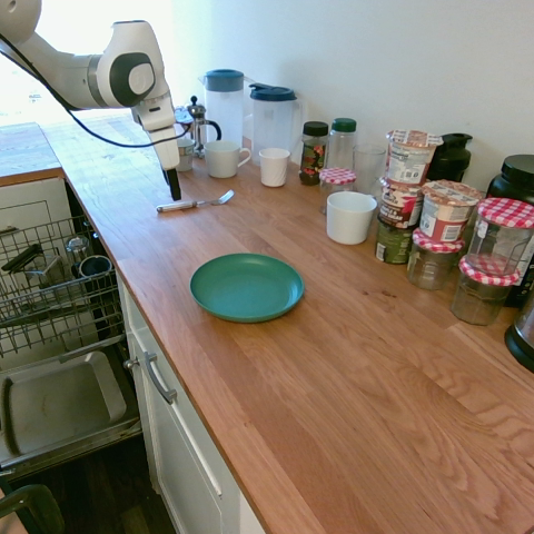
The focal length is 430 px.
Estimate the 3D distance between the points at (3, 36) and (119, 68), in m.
0.190
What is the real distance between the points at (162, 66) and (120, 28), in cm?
9.8
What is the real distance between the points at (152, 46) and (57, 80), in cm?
18.2
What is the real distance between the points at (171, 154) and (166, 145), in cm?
2.0
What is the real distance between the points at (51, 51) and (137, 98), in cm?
15.7
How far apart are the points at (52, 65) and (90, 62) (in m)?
0.066
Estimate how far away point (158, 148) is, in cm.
82.3
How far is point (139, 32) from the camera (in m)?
0.755
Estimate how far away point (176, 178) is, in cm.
91.1
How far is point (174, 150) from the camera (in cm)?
83.3
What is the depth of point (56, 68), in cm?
73.9
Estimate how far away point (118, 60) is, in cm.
71.3
